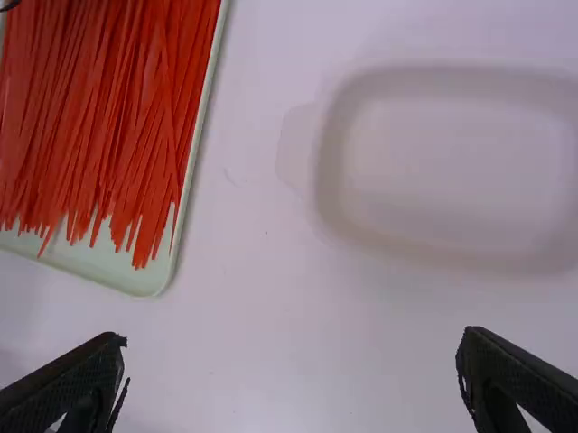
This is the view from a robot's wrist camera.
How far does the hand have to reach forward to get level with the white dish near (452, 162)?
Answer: 185 mm along the approach axis.
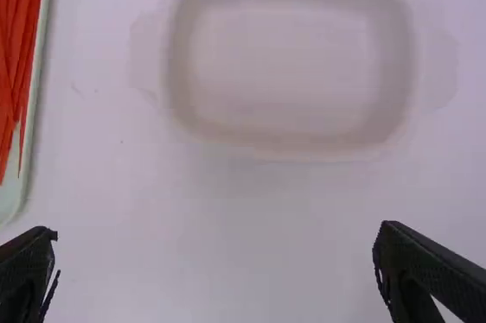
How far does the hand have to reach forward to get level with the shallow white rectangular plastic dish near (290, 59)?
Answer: 212 mm along the approach axis.
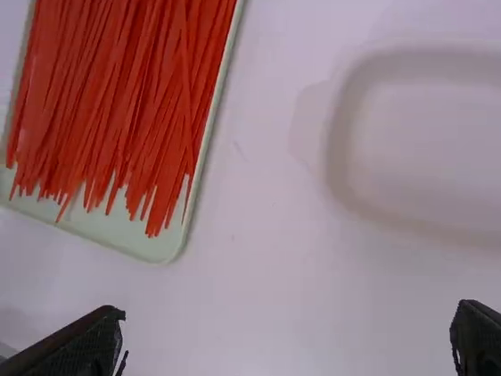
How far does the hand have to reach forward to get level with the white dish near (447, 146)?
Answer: 191 mm along the approach axis.
